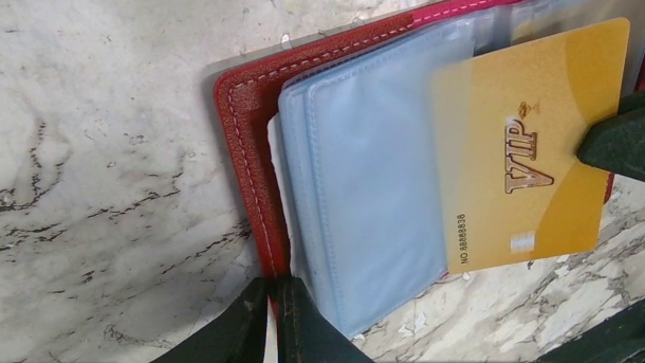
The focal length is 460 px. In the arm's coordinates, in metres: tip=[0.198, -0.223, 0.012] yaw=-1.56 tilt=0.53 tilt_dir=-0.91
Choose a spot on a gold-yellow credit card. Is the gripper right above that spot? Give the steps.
Gold-yellow credit card: pixel (520, 192)
Where the gripper would land: (270, 281)
Gap right in the picture ≈ 0.083 m
Gap up in the picture ≈ 0.024 m
Picture right, in the arm's axes = (cos(yaw), sin(yaw)) = (cos(-1.56), sin(-1.56)) = (0.011, -1.000)
Picture up, in the arm's axes = (-sin(yaw), cos(yaw)) = (1.000, 0.011)
Move = gap right × picture right + gap up × picture up = 0.083 × (0.011, -1.000) + 0.024 × (1.000, 0.011) = (0.025, -0.083) m
Goal = tip + move = (0.198, -0.223) + (0.025, -0.083) = (0.223, -0.306) m
Distance to move = √(0.025² + (-0.083)²) = 0.087 m
Lined up (within 0.02 m)? 0.087 ≥ 0.02, so no
